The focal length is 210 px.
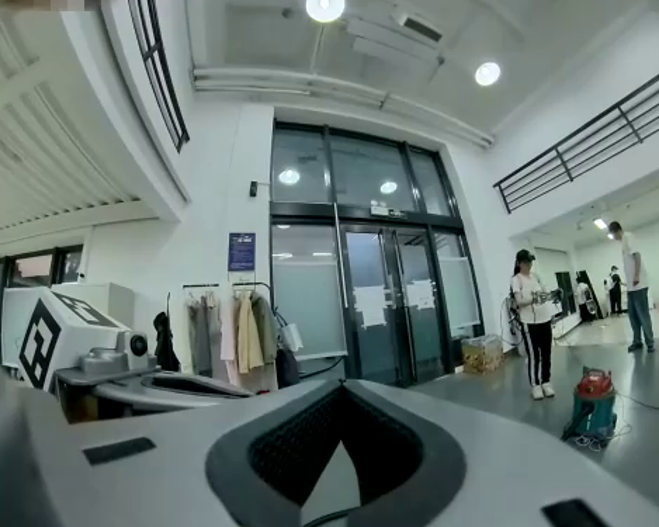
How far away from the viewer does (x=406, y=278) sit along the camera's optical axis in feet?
10.482

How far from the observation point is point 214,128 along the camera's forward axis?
8.972 ft

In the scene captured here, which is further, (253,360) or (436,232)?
(436,232)

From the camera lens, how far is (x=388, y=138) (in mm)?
3989

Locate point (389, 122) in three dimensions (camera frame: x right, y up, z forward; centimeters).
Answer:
(112.5, 272.8, 367.5)

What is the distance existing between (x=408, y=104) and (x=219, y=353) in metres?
4.832

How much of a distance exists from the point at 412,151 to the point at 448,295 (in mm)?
3108

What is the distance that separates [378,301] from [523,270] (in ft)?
6.170

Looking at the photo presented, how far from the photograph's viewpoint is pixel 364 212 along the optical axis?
3233 mm

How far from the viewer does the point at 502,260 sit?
11.552 feet

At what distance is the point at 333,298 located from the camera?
112.58 inches

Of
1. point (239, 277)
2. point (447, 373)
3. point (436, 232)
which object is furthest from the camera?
point (436, 232)

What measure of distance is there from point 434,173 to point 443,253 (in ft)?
6.189

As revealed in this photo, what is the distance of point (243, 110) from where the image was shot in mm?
2956

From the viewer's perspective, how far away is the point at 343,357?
2677 mm

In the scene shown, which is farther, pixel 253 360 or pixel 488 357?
pixel 488 357

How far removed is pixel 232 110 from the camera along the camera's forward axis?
290.7 cm

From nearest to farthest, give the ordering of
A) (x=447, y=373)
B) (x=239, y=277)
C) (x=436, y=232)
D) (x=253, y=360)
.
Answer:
1. (x=253, y=360)
2. (x=239, y=277)
3. (x=447, y=373)
4. (x=436, y=232)

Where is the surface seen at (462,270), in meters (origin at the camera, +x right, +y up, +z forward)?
(2.487, -0.101, 3.586)

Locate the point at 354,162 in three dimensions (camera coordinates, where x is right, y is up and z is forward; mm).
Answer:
(431, 1797, 3622)

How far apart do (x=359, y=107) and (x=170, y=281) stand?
412.6 cm

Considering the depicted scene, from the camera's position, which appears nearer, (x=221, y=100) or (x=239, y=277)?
(x=239, y=277)

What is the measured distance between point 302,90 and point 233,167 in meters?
1.798
